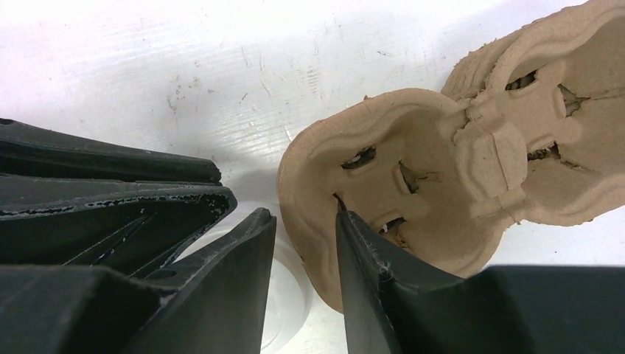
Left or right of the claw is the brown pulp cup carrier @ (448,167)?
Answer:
Should be right.
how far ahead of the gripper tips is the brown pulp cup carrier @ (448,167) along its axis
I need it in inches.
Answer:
Roughly 1.1 inches ahead of the tips.
